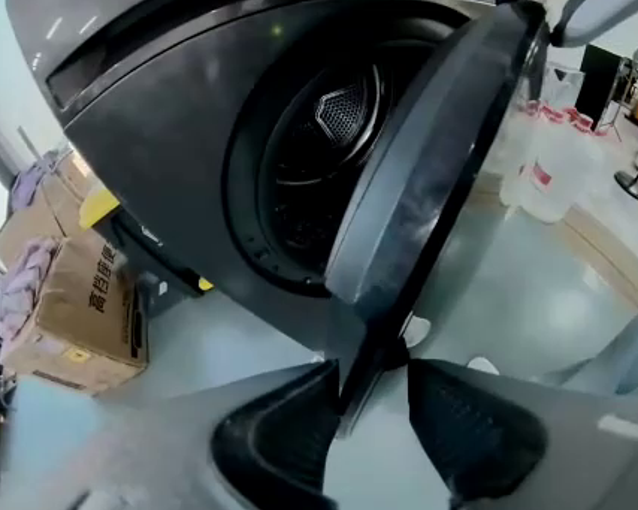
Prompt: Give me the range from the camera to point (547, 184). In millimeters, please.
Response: about 633 millimeters

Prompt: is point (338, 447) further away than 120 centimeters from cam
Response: no

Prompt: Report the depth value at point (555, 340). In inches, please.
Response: about 18.7 inches

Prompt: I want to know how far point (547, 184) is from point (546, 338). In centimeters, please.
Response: about 65.8 centimeters

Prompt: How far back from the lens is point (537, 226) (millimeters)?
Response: about 723 millimeters

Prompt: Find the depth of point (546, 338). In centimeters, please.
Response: about 48.8 centimeters

